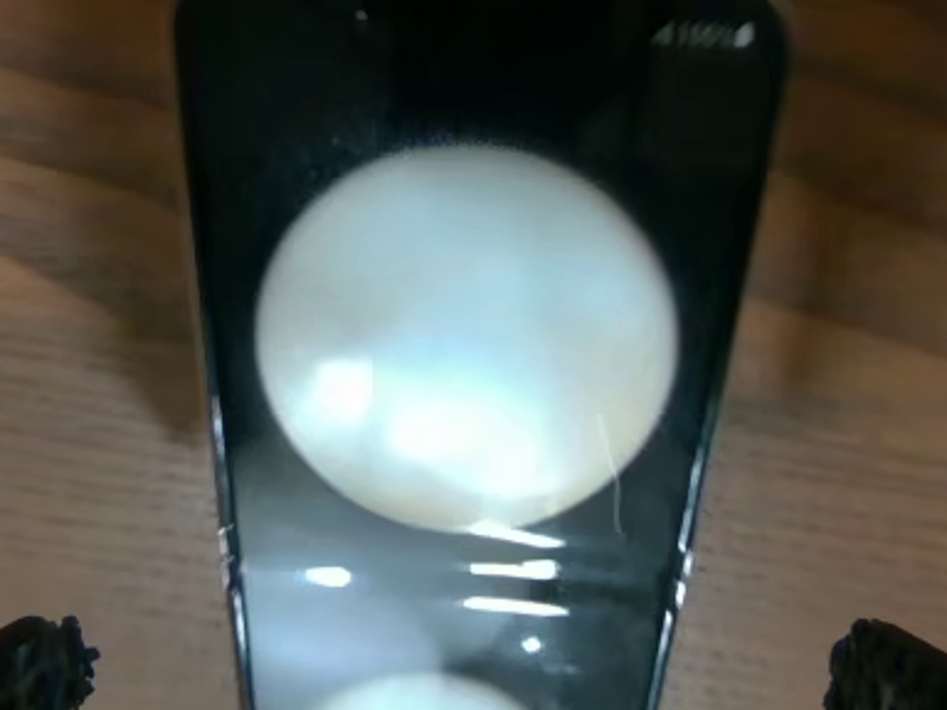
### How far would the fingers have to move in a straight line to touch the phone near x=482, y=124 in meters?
0.064 m

